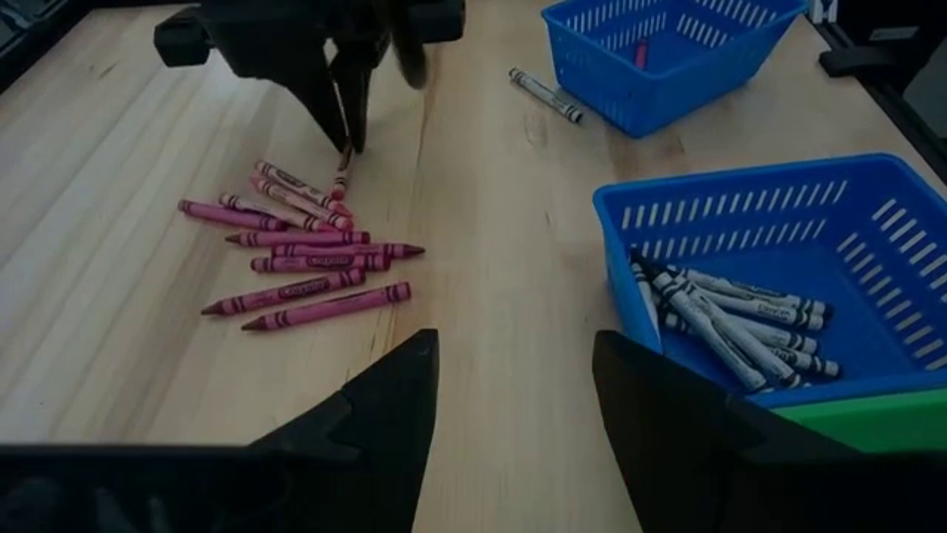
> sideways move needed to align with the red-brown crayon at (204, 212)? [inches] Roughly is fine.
Something like 7 in to the left.
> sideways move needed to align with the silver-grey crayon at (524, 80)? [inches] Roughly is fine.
Something like 1 in to the right.
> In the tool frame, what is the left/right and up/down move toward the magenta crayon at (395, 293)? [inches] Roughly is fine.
The gripper should go 2 in to the left and 2 in down.
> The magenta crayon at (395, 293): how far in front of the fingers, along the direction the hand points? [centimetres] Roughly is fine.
Estimated 15 cm.
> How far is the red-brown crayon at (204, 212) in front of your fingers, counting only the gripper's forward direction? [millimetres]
About 207 mm.
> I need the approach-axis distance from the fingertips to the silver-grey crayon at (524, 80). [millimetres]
The silver-grey crayon at (524, 80): 312 mm.
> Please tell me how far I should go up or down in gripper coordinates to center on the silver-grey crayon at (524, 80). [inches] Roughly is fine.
Shift 3 in up.
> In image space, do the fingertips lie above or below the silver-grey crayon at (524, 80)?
The fingertips appear below the silver-grey crayon at (524, 80) in the 2D image.
